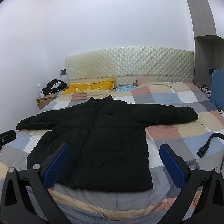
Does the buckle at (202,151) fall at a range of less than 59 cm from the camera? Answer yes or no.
yes
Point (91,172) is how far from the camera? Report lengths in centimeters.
31.4 cm
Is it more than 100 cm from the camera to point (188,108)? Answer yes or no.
no
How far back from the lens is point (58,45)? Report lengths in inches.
49.5 in
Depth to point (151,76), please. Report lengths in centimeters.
117.9 cm
